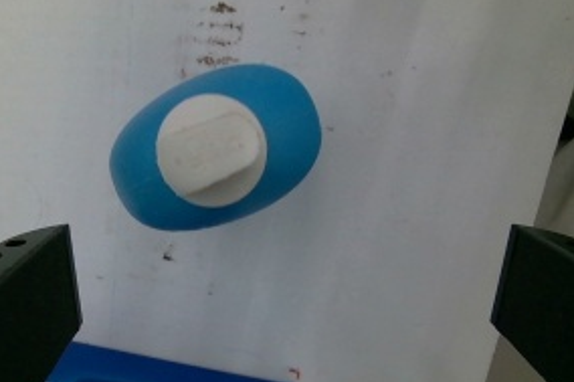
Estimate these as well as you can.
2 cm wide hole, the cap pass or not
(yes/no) no
